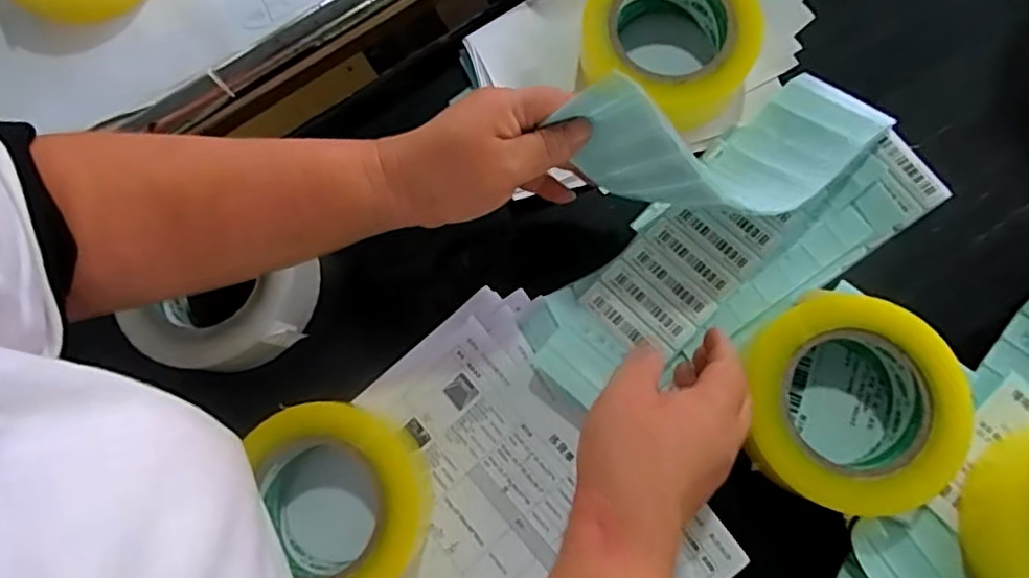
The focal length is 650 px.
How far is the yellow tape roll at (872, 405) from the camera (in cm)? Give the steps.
Endpoints: (751, 407), (975, 407)
True size ≈ 14.0 cm
Size in the image = 975 - 751 = 224 px
Distance from the camera = focal length × true size / size in the image = 650 × 14.0 / 224 = 40.6 cm
